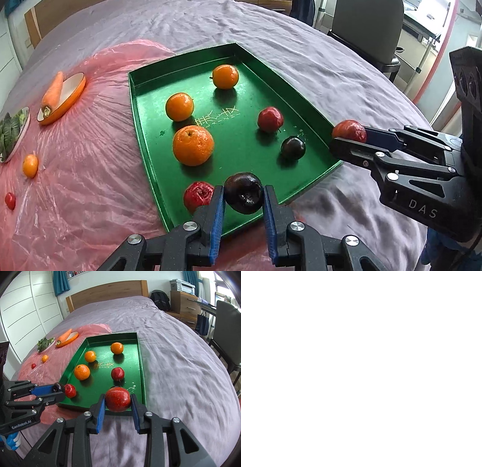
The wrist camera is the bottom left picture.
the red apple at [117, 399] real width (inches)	1.2
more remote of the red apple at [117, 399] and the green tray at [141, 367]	green tray
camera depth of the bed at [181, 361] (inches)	8.8
